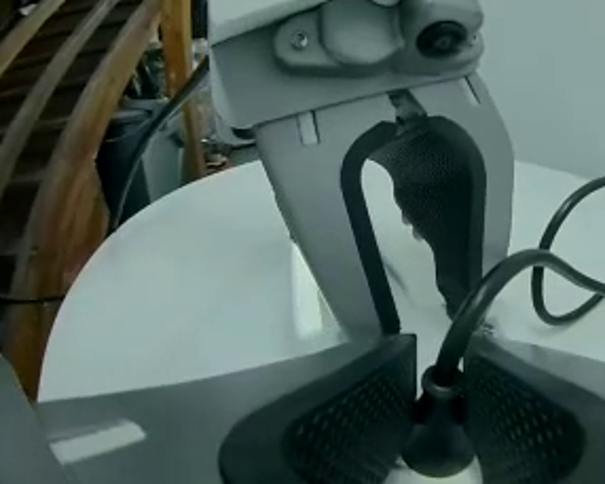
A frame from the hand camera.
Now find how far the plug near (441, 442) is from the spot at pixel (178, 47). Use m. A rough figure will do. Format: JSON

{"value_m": 2.77}

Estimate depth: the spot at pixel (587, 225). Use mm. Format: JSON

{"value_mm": 235}

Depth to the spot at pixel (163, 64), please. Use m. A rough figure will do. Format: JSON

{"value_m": 2.32}

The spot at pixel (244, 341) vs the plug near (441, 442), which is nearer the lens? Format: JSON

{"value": "plug near (441, 442)"}

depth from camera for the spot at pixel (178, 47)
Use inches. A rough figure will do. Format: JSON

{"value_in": 88}

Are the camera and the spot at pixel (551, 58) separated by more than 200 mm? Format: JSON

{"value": true}

